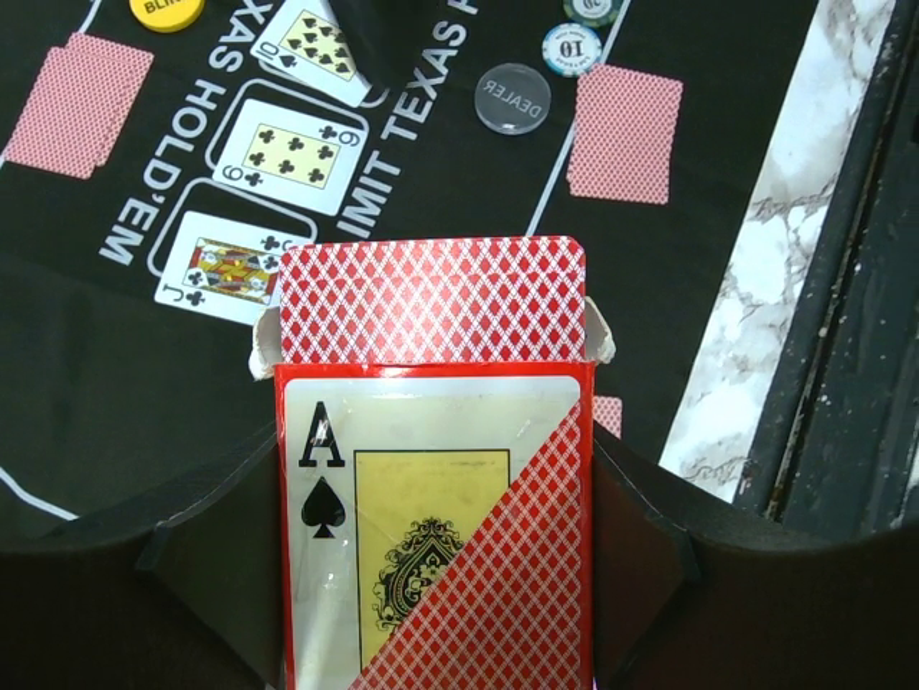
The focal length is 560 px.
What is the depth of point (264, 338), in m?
0.118
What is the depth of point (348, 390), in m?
0.112
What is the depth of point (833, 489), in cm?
32.6
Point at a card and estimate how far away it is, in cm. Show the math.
Pixel: (224, 262)
Edge pixels: (218, 317), (240, 223)
Size in the image = √((240 - 218)² + (317 - 223)²) = 97 px
Real size ≈ 6.2 cm
Distance = focal length · real size / size in the image = 560 · 6.2 / 97 = 35.8 cm
